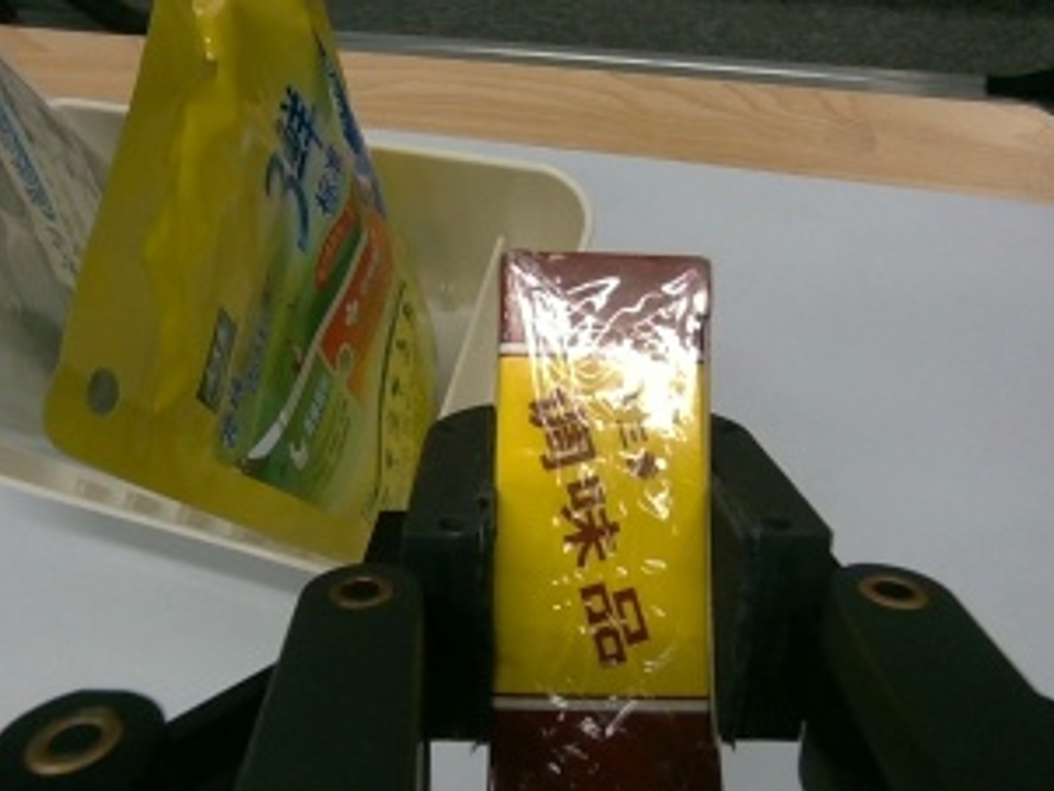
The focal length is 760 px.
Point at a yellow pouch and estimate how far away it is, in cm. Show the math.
Location: (243, 383)
Edges: (210, 509), (335, 60)
Size in pixels = √((335 − 210)² + (509 − 60)²) = 466 px
True size ≈ 10.3 cm
Distance from the camera = focal length × true size ÷ size in pixels = 760 × 10.3 ÷ 466 = 16.8 cm
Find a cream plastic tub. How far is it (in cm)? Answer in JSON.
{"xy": [474, 204], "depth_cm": 27.4}
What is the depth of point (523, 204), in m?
0.266
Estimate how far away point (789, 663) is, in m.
0.074
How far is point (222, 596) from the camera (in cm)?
30.6
